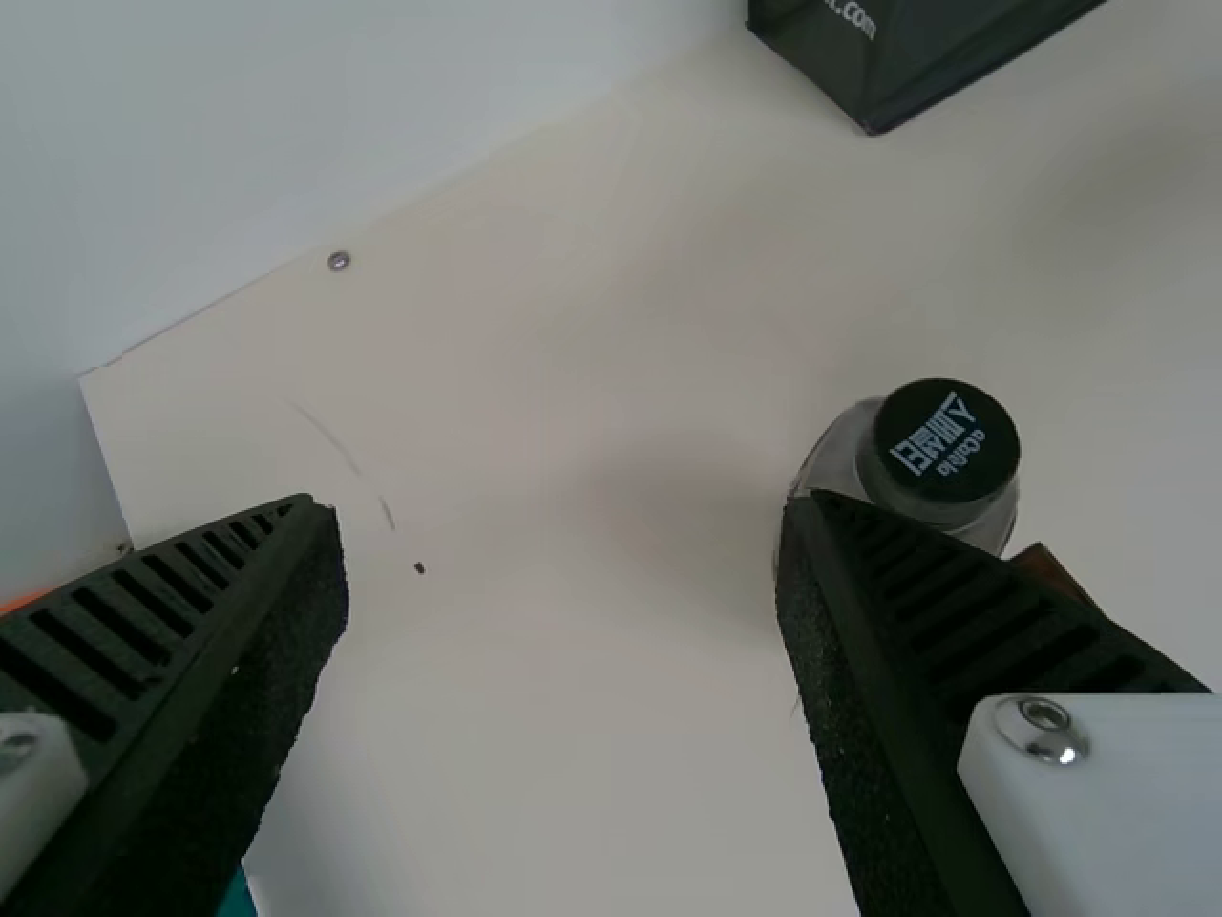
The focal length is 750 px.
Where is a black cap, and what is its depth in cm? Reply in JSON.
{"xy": [940, 457], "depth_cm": 19.7}
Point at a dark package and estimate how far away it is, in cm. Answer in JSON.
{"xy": [888, 58], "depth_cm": 41.7}
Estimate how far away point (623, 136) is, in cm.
47.5
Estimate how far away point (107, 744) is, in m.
0.070
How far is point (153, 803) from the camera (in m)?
0.066
